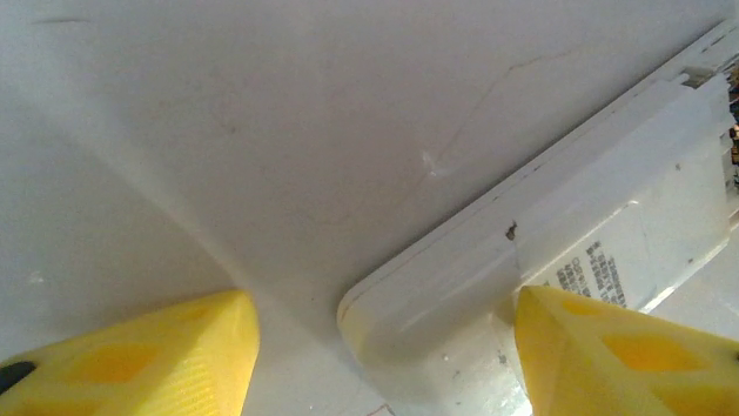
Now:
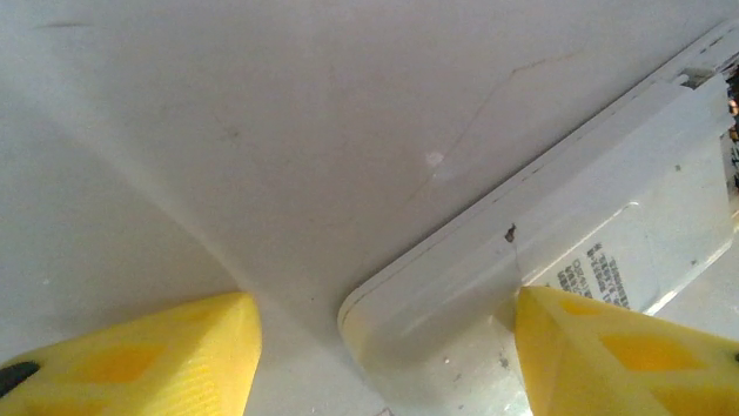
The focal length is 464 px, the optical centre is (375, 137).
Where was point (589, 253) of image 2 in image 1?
[588, 251]
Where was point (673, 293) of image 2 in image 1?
[669, 291]
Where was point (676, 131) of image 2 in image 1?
[674, 128]
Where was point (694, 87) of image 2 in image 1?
[696, 87]
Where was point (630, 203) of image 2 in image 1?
[629, 202]
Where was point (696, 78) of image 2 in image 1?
[696, 77]
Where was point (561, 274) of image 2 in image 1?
[560, 272]
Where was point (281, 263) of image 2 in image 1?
[278, 261]
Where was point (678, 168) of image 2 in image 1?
[678, 167]
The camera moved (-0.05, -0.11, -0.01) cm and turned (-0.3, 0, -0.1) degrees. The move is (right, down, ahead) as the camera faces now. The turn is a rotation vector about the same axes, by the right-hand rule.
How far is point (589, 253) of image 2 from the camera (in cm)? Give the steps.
Same point in image 1: (588, 251)
Lens distortion: small
Without the rotation = (588, 251) rotated by (0.3, 0, 0.1) degrees = (588, 249)
Shift in y = 249 − 253 = -4 px, too small to triangulate
Depth by eye ≈ 9.4 cm
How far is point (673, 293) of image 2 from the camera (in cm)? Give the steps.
Same point in image 1: (669, 291)
Lens distortion: small
Without the rotation = (669, 291) rotated by (0.3, 0, 0.1) degrees = (668, 289)
Shift in x = 668 − 673 = -5 px, too small to triangulate
Depth by eye ≈ 11.1 cm
